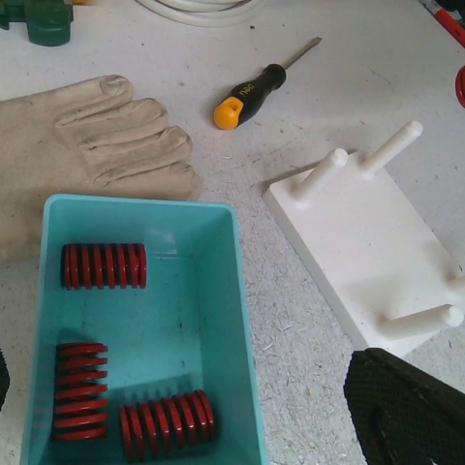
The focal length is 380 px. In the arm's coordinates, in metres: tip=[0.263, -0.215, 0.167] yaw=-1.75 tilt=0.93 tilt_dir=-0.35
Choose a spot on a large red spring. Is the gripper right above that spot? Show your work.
Large red spring: pixel (172, 421)
Where the gripper would land: (131, 400)
Offset right in the image ≈ 0.022 m
Offset up in the image ≈ -0.011 m
Image right, in the arm's axes = (cos(yaw), sin(yaw)) = (cos(-1.75), sin(-1.75)) = (-0.178, -0.984)
Image up, in the arm's axes = (-sin(yaw), cos(yaw)) = (0.984, -0.178)
Move = offset right · image right + offset up · image up = 0.022 · (-0.178, -0.984) + (-0.011) · (0.984, -0.178) = (-0.015, -0.020) m
Target = tip + move = (0.263, -0.215) + (-0.015, -0.020) = (0.248, -0.235) m
Distance to move = √((-0.015)² + (-0.020)²) = 0.025 m
Lined up (within 0.02 m)? 0.025 ≥ 0.02, so no
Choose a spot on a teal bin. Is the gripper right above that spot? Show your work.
Teal bin: pixel (176, 338)
Where the gripper would land: (131, 400)
Offset right in the image ≈ 0.030 m
Offset up in the image ≈ 0.040 m
Image right, in the arm's axes = (cos(yaw), sin(yaw)) = (cos(-1.75), sin(-1.75)) = (-0.178, -0.984)
Image up, in the arm's axes = (-sin(yaw), cos(yaw)) = (0.984, -0.178)
Move = offset right · image right + offset up · image up = 0.030 · (-0.178, -0.984) + 0.040 · (0.984, -0.178) = (0.034, -0.037) m
Target = tip + move = (0.263, -0.215) + (0.034, -0.037) = (0.297, -0.252) m
Distance to move = √(0.034² + (-0.037)²) = 0.050 m
Lined up (within 0.02 m)? 0.050 ≥ 0.02, so no
